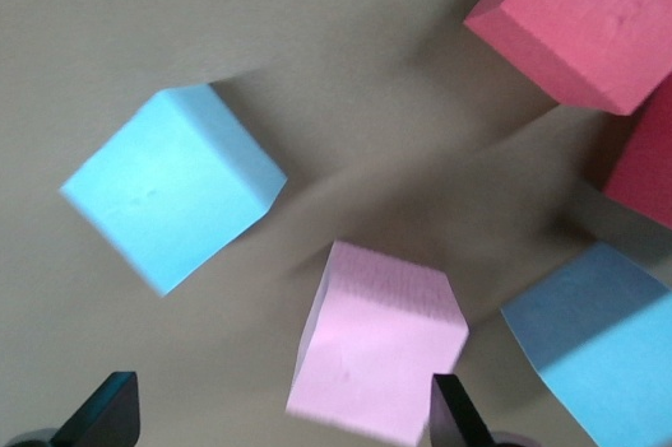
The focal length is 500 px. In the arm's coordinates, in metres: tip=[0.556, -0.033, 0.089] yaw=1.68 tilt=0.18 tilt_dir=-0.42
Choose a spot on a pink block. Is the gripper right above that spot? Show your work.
Pink block: pixel (385, 326)
Going straight down, the gripper lands at: (308, 304)
Error right in the picture ≈ 0.036 m
Error up in the picture ≈ 0.005 m, ignoring height (the point only appears below the landing spot because of the viewpoint)
Picture right, in the arm's axes = (cos(yaw), sin(yaw)) = (cos(1.68), sin(1.68)) = (-0.109, 0.994)
Picture up, in the arm's axes = (-sin(yaw), cos(yaw)) = (-0.994, -0.109)
Move = error right * picture right + error up * picture up = 0.036 * (-0.109, 0.994) + 0.005 * (-0.994, -0.109) = (-0.009, 0.035) m
Goal = tip + move = (0.556, -0.033) + (-0.009, 0.035) = (0.547, 0.002) m
Distance to move = sqrt((-0.009)^2 + 0.035^2) = 0.036 m
Lined up (within 0.02 m)? 0.036 >= 0.02, so no
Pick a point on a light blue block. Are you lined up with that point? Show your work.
Light blue block: pixel (181, 180)
Going straight down, the gripper lands at: (308, 304)
Error right in the picture ≈ -0.044 m
Error up in the picture ≈ 0.067 m
Picture right, in the arm's axes = (cos(yaw), sin(yaw)) = (cos(1.68), sin(1.68)) = (-0.109, 0.994)
Picture up, in the arm's axes = (-sin(yaw), cos(yaw)) = (-0.994, -0.109)
Move = error right * picture right + error up * picture up = -0.044 * (-0.109, 0.994) + 0.067 * (-0.994, -0.109) = (-0.062, -0.051) m
Goal = tip + move = (0.556, -0.033) + (-0.062, -0.051) = (0.494, -0.084) m
Distance to move = sqrt((-0.062)^2 + (-0.051)^2) = 0.080 m
Lined up (within 0.02 m)? 0.080 >= 0.02, so no
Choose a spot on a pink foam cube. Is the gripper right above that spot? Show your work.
Pink foam cube: pixel (663, 177)
Going straight down, the gripper lands at: (308, 304)
Error right in the picture ≈ 0.148 m
Error up in the picture ≈ 0.063 m
Picture right, in the arm's axes = (cos(yaw), sin(yaw)) = (cos(1.68), sin(1.68)) = (-0.109, 0.994)
Picture up, in the arm's axes = (-sin(yaw), cos(yaw)) = (-0.994, -0.109)
Move = error right * picture right + error up * picture up = 0.148 * (-0.109, 0.994) + 0.063 * (-0.994, -0.109) = (-0.079, 0.140) m
Goal = tip + move = (0.556, -0.033) + (-0.079, 0.140) = (0.477, 0.107) m
Distance to move = sqrt((-0.079)^2 + 0.140^2) = 0.161 m
Lined up (within 0.02 m)? 0.161 >= 0.02, so no
